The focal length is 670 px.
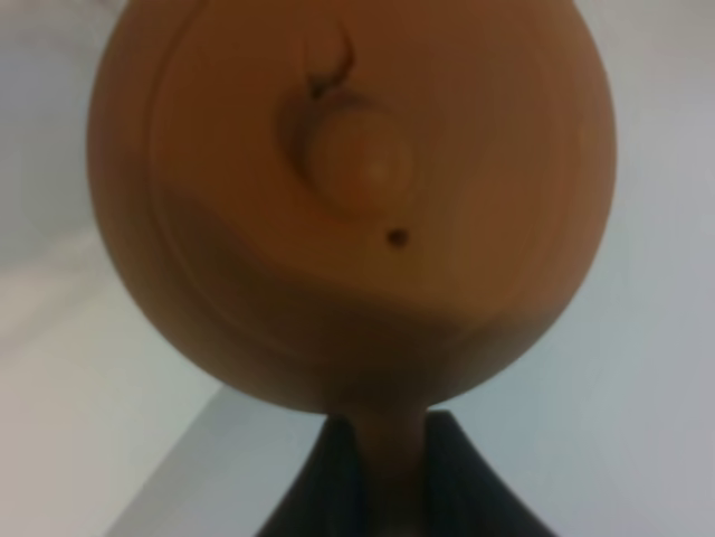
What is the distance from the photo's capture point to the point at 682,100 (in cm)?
32.2

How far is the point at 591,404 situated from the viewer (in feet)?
1.215

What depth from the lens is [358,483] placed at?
3.90 inches

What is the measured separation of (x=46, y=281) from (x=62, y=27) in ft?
0.322

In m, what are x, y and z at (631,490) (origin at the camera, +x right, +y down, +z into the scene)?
(0.152, 0.119, 0.373)

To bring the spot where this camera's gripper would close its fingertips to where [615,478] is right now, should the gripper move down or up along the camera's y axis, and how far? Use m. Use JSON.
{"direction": "down", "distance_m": 0.082}

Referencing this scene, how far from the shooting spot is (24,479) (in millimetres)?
319

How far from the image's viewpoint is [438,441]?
0.334ft

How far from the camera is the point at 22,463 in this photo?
31.0 centimetres

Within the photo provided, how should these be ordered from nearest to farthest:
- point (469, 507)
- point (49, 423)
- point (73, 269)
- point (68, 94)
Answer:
point (469, 507)
point (68, 94)
point (73, 269)
point (49, 423)

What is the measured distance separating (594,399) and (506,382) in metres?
0.047

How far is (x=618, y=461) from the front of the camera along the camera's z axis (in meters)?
0.372

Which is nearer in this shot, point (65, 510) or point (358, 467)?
point (358, 467)

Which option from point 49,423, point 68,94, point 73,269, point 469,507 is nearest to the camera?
point 469,507

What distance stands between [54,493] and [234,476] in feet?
0.347

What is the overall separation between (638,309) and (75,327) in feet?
0.887

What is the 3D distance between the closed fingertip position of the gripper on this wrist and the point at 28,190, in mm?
145

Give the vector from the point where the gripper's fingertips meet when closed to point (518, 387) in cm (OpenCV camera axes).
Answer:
(8.7, 3.3, 25.8)

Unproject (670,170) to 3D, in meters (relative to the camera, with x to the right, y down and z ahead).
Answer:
(0.153, -0.050, 0.330)

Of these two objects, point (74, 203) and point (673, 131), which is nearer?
point (74, 203)

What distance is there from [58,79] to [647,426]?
1.064 ft

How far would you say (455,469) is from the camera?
0.307ft

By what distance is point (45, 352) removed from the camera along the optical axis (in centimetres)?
26.8

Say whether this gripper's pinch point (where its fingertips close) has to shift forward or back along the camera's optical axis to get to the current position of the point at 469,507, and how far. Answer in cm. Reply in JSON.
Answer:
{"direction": "back", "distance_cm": 3.5}

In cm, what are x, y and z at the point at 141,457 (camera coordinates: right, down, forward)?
(-11.9, 10.2, 37.7)

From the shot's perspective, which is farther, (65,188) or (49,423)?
(49,423)

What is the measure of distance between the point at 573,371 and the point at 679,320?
0.060 meters
